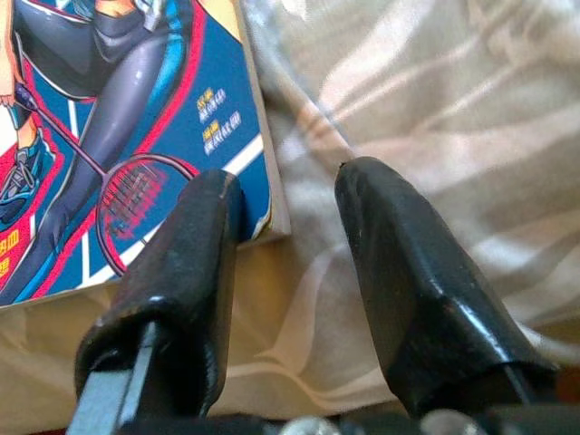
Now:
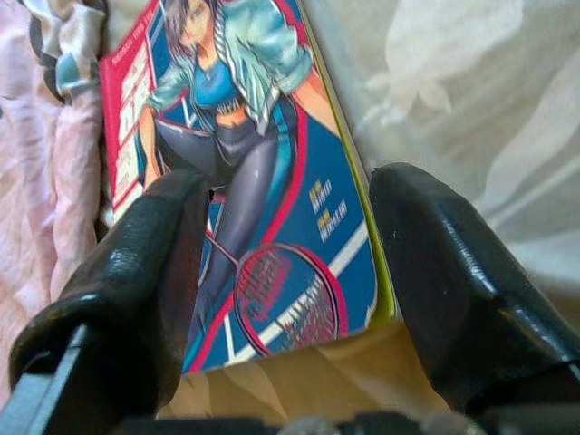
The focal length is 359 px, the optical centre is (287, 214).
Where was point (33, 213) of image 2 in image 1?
out of view
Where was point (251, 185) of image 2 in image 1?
[131, 87]
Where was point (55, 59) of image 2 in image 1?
out of view
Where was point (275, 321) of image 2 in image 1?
[140, 240]
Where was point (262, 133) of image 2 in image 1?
[150, 28]
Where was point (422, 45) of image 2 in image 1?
out of view
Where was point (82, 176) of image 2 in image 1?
out of view
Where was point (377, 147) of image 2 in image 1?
[275, 62]
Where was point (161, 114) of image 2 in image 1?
out of view
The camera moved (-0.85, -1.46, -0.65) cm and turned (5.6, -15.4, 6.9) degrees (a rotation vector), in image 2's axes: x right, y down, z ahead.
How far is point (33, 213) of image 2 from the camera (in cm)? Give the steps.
In image 1: out of view, so can't triangulate
Depth ≈ 23.7 cm
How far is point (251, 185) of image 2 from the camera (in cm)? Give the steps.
In image 1: (131, 87)
Lens distortion: small
Corrected for the turn = (131, 87) rotated by (-5.6, 15.4, -6.9) degrees = (228, 145)
Shift in y = 145 - 185 = -40 px
Pixels from centre = 145 - 214 = -69 px
Depth = (focal length * move down - pixels from centre * move ahead) / shift = (359 * (-1.46) - (-69) * (-0.65)) / (-40) = (-524.14 - 44.85) / (-40) = -568.99 / (-40) = 14.2 cm
